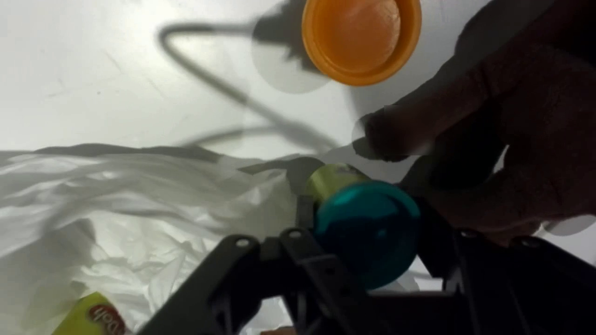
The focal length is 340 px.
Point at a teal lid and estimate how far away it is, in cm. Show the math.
Pixel: (369, 232)
Edge pixels: (336, 193), (410, 264)
Apparent size = sqrt((410 - 336)^2 + (264 - 193)^2) = 103 px
Real size: about 4.7 cm
Distance = focal length * real size / apparent size = 340 * 4.7 / 103 = 15.5 cm
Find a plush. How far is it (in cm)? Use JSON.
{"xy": [535, 139], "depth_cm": 17.0}
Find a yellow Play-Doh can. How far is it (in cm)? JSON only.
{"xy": [91, 318], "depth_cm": 22.0}
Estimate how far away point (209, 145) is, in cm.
21.9
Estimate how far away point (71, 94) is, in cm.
20.0
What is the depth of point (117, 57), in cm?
19.4
